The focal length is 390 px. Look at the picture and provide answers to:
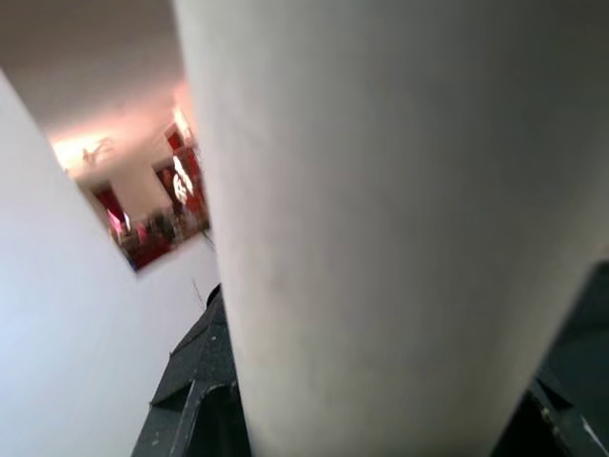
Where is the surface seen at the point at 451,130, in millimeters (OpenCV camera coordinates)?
(16, -10, 41)

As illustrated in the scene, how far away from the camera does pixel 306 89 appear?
0.042 meters

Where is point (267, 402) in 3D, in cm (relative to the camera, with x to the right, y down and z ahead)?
(-0.6, 2.8, 6.1)

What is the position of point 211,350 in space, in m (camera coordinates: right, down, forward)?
(-0.016, 0.022, 0.066)

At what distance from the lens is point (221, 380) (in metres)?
0.063

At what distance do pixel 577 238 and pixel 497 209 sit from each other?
0.045ft

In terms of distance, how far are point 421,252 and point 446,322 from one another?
0.036ft

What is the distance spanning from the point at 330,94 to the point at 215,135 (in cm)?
1.8

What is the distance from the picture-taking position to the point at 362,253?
0.152 ft

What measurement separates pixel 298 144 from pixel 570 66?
2.9 cm

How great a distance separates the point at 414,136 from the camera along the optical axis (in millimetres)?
41

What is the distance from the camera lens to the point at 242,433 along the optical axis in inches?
2.50

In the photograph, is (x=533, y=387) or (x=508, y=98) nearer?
(x=508, y=98)

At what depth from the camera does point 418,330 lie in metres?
0.050

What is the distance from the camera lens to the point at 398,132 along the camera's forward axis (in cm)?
4.1

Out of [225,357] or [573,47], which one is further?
[225,357]

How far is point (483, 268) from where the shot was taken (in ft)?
0.152

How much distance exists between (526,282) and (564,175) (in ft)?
0.046

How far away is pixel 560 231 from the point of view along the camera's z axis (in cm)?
4.7
